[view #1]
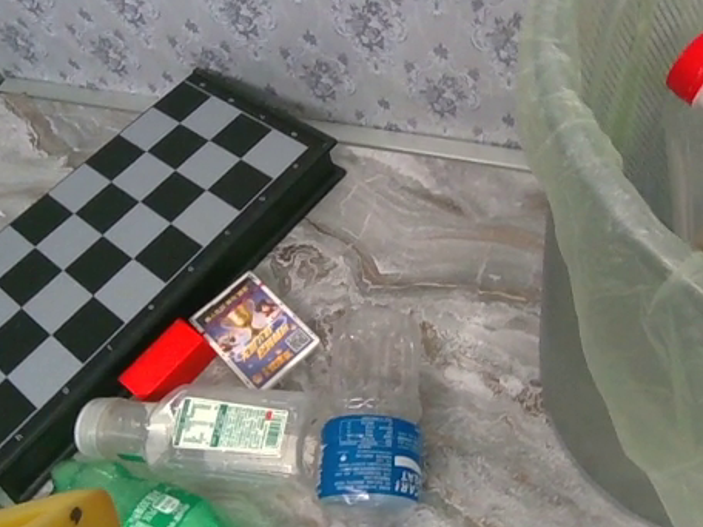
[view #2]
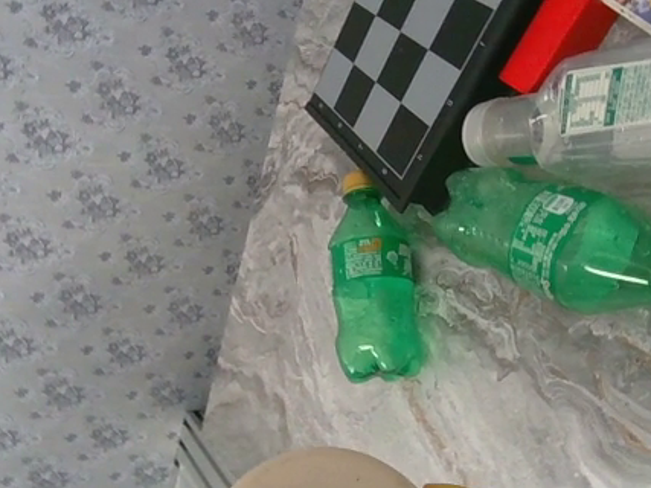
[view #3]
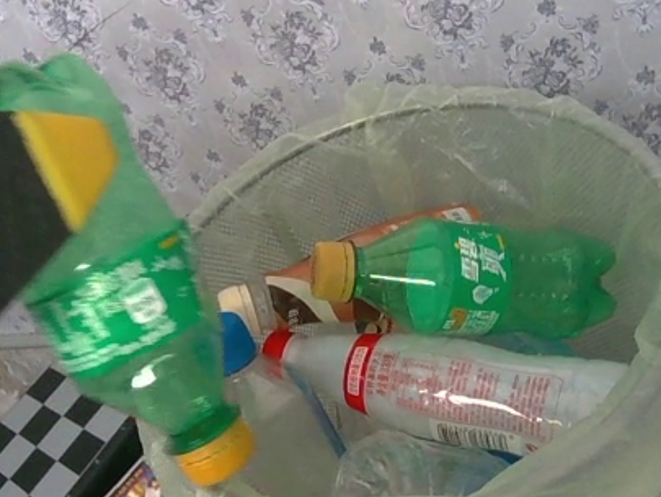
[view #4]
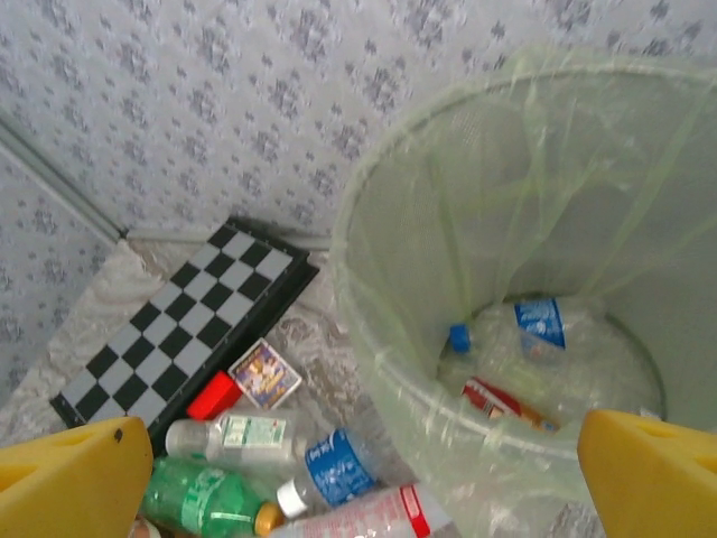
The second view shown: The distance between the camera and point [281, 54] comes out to 0.736 m.
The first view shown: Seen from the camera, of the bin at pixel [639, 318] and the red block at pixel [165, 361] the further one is the red block.
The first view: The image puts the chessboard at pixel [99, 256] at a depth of 0.489 m.
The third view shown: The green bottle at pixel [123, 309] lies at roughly 0.196 m from the camera.
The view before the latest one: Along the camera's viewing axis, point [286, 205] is 0.407 m out.
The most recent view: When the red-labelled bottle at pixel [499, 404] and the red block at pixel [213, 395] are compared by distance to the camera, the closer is the red-labelled bottle.
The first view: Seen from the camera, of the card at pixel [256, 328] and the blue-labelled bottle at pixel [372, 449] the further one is the card.
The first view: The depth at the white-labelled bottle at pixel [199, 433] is 0.374 m.
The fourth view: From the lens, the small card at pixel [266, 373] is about 0.536 m away.
